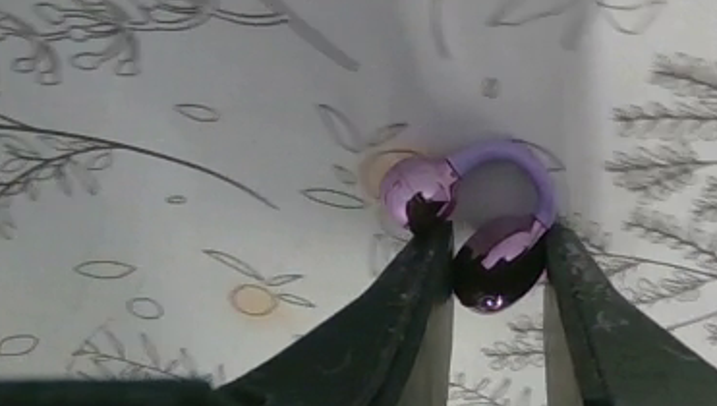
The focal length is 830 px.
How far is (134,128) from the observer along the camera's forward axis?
5.94 inches

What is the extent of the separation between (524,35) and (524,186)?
0.028 m

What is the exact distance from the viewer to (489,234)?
5.64 inches

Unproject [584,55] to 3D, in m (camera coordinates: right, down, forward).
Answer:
(0.036, -0.023, 0.126)

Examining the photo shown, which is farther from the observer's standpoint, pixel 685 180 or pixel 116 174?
pixel 116 174

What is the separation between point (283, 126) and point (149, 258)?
4.2 centimetres

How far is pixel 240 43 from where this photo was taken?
137mm

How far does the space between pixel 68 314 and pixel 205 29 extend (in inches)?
2.91

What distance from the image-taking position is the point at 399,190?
14.5cm

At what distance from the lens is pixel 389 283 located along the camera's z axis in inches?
4.40

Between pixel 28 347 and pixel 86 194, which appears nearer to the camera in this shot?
pixel 86 194

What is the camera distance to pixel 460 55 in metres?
0.131

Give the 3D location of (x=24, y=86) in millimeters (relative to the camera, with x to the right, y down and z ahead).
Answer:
(-55, -20, 150)

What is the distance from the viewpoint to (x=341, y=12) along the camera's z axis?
13.1cm

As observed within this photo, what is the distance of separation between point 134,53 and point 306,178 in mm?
35

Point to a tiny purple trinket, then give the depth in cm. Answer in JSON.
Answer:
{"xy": [420, 192], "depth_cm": 14.4}

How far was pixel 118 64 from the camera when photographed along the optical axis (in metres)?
0.144
